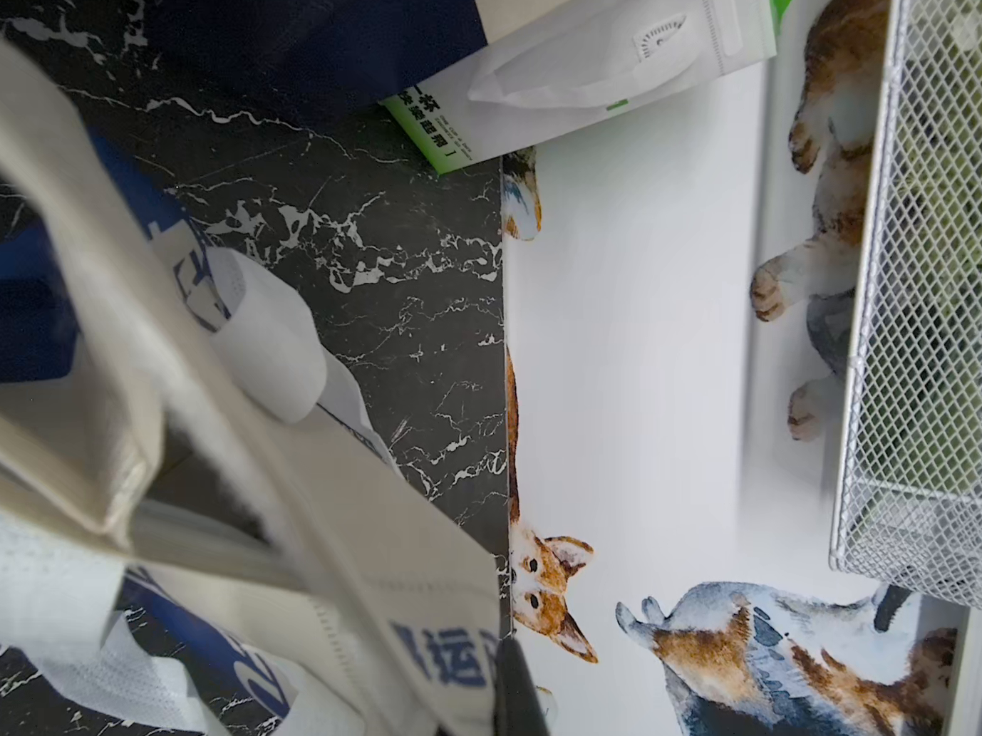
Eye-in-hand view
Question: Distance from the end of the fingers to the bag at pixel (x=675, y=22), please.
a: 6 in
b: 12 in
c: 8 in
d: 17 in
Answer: b

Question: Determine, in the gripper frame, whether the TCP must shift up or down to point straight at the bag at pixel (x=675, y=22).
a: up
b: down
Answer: a

